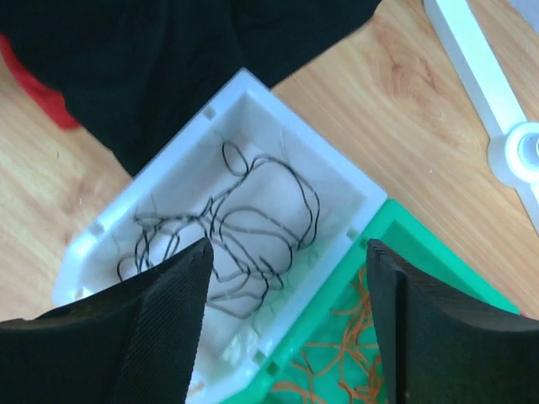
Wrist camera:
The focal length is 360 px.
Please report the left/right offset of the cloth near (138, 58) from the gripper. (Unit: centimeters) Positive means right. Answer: -11.0
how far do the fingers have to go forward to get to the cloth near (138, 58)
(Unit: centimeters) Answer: 15.5
